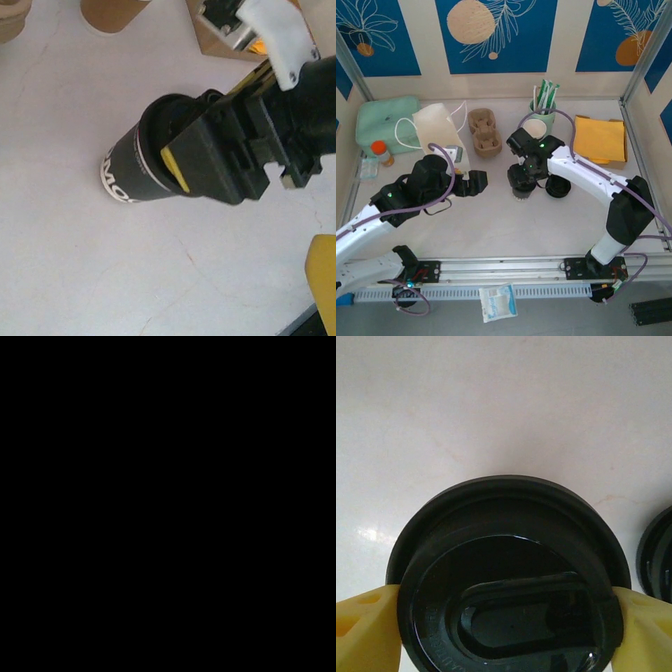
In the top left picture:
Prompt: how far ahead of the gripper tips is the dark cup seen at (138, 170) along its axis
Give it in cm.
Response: 17.3

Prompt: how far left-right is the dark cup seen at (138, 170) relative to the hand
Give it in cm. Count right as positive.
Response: +0.9

